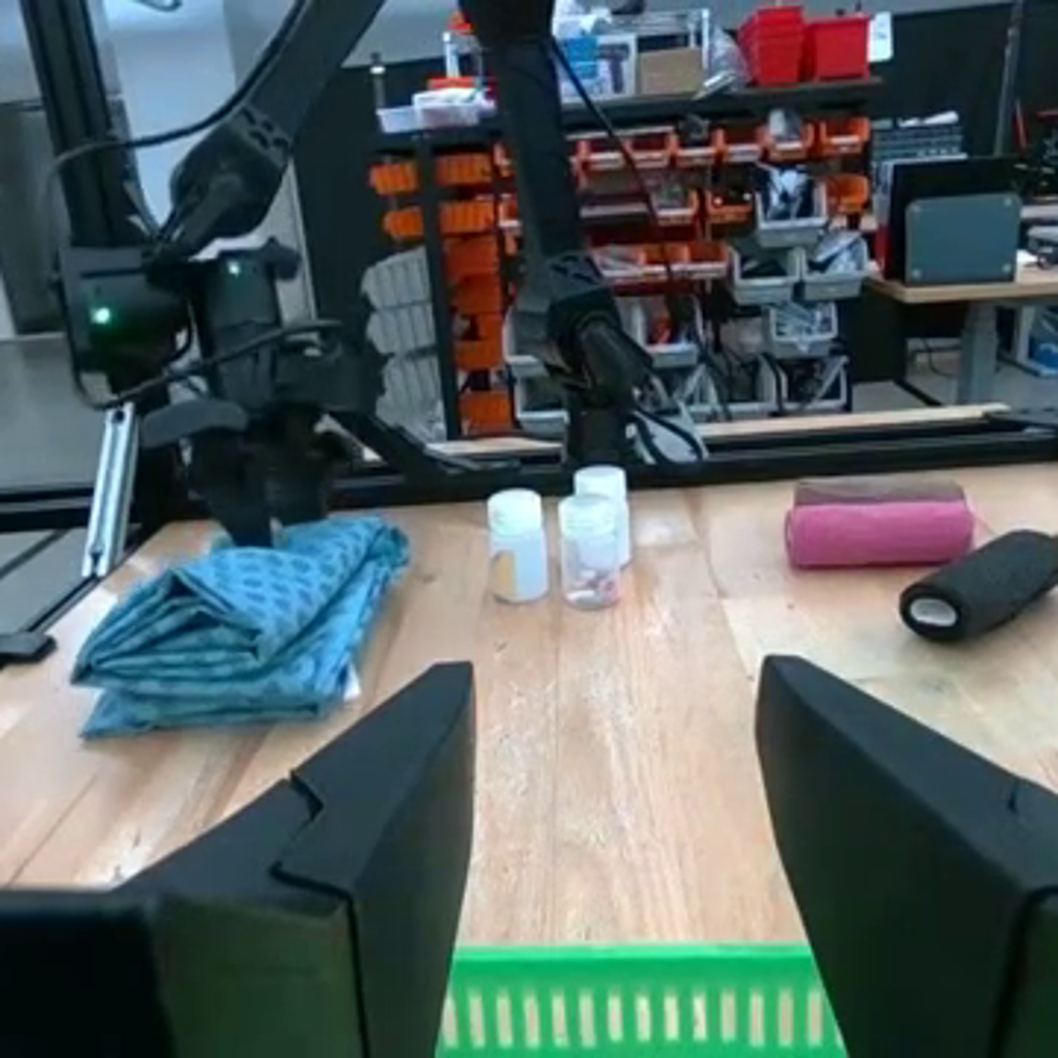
Does the right side of the frame lie nearer to the black roll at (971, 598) than the left side does? yes
Which vertical line of a 3x3 composition grid lies farther from the black roll: right or left? left
